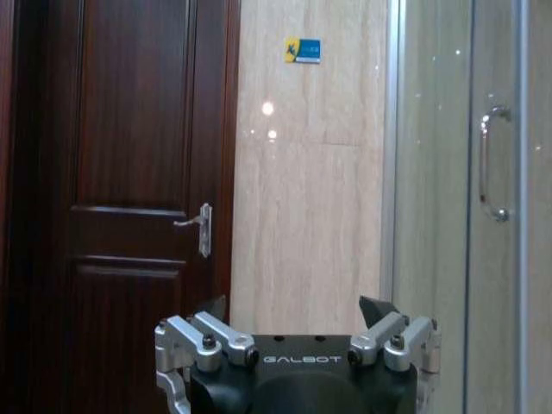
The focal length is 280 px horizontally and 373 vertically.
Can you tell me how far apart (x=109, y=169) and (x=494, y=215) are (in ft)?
3.868

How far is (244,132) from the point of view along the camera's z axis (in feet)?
3.144

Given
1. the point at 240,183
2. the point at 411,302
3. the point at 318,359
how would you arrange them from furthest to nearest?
the point at 240,183
the point at 411,302
the point at 318,359

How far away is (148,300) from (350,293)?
0.735 metres

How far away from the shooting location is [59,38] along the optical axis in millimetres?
1059

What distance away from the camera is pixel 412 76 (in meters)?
0.889

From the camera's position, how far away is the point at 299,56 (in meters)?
0.965

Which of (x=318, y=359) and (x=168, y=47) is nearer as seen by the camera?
(x=318, y=359)

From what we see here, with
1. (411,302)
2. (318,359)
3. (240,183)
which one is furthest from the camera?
(240,183)

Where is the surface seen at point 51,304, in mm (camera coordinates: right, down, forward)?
(-852, 263, 1035)

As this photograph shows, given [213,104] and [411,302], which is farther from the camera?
[213,104]

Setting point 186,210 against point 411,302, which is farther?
point 186,210

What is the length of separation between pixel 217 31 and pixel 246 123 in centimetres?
32.6

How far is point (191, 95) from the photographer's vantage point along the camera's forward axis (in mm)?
1058

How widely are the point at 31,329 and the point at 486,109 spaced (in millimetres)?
1483

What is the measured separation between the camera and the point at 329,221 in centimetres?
95.1

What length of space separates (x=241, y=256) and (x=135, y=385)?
0.558 m

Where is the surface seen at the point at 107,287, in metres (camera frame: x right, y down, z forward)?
(-0.643, 0.215, 1.039)

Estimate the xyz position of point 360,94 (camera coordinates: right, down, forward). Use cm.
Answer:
(28.2, -30.2, 96.3)

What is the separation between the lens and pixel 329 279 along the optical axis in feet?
3.103

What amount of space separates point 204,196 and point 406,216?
70.1 cm

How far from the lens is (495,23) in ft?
1.730

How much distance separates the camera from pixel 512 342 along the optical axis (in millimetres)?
485
